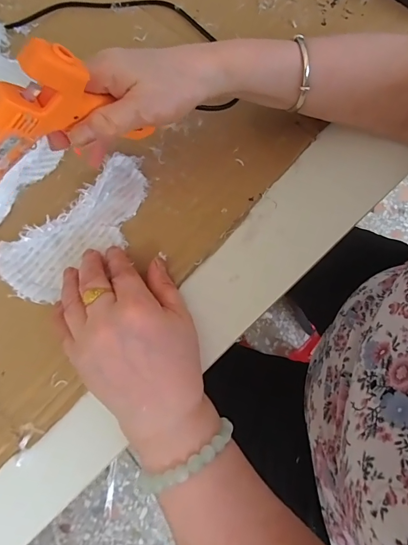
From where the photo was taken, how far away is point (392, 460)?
21.7 centimetres

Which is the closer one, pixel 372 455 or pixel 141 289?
pixel 372 455

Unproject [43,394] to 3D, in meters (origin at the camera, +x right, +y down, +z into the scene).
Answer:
(-0.119, 0.088, 0.339)

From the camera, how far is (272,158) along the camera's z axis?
0.337 metres

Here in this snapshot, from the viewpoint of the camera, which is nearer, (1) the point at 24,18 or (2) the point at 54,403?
(2) the point at 54,403

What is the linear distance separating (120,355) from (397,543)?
18.8 cm

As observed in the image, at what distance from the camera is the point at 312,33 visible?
360 millimetres

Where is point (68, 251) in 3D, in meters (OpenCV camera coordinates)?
(-0.114, -0.024, 0.355)

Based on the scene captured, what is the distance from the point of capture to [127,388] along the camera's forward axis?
281mm

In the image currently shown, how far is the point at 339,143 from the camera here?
33.1cm

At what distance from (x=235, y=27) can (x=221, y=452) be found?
0.399 metres

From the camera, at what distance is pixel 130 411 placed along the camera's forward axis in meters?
0.285

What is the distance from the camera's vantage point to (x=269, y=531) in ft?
0.906

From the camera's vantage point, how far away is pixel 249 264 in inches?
12.84

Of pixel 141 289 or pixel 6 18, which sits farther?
pixel 6 18

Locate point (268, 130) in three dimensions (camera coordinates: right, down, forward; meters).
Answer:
(0.064, -0.140, 0.342)

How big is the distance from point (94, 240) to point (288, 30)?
0.970 ft

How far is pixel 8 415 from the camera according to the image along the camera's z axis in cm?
34.2

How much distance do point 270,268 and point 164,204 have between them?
0.111m

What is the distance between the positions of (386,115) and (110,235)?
10.31 inches

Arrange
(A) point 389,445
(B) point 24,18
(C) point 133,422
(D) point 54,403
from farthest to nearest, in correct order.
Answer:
1. (B) point 24,18
2. (D) point 54,403
3. (C) point 133,422
4. (A) point 389,445

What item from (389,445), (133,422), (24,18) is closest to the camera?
(389,445)
